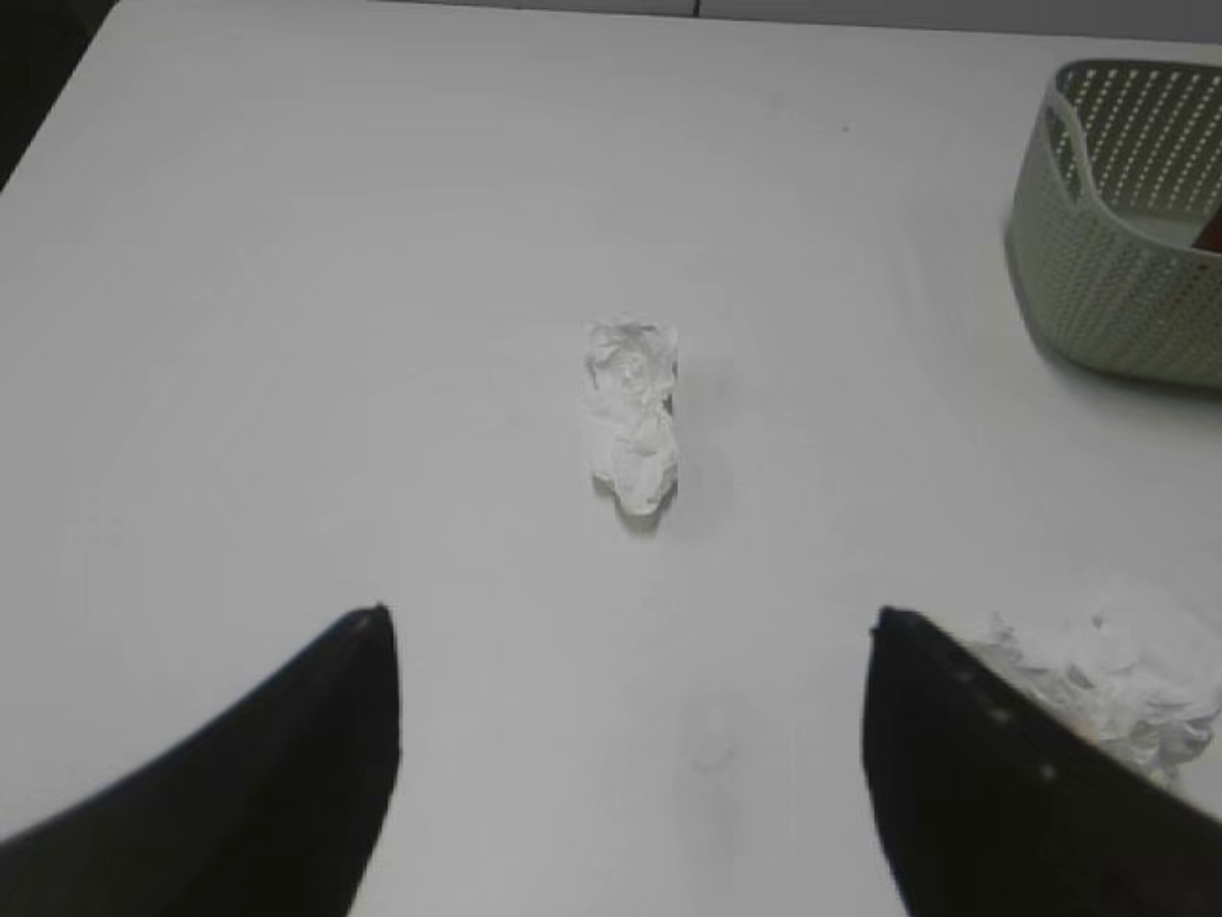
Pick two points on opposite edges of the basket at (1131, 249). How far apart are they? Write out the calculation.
Actual span: about 16.1 cm
Edge pixels: (1116, 60), (1116, 373)
Span in the image = 373 - 60 = 313 px
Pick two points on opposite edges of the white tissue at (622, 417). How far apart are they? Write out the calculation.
Actual span: about 3.7 cm
Edge pixels: (587, 417), (671, 417)
Span in the image = 671 - 587 = 84 px
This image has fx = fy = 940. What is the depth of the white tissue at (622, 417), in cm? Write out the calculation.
Distance = focal length * actual span / span in the image = 940 * 3.7 / 84 = 41.4 cm
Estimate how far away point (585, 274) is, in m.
0.484
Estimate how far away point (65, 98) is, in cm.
54.8
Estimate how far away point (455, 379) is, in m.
0.436
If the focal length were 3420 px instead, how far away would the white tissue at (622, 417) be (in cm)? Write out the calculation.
Distance = focal length * actual span / span in the image = 3420 * 3.7 / 84 = 150.6 cm
